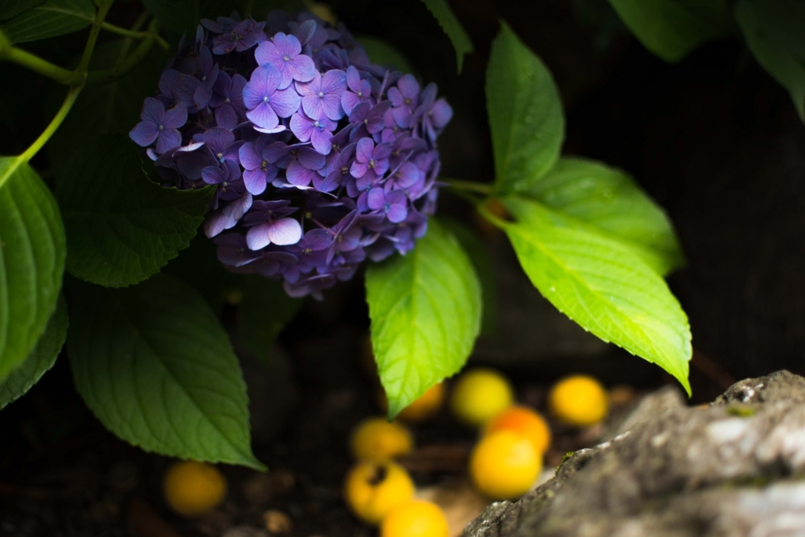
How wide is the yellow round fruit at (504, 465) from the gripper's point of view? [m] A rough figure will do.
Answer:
roughly 0.04 m
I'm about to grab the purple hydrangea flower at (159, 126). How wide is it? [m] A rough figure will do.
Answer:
I'd estimate 0.03 m.
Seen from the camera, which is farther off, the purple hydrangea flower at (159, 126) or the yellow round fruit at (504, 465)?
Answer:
The yellow round fruit, I'd say.
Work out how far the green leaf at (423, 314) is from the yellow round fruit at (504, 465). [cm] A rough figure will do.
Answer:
About 12 cm.
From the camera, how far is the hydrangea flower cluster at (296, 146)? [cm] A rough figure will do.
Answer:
About 36 cm from the camera.
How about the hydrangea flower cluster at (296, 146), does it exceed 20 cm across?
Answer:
Nope.
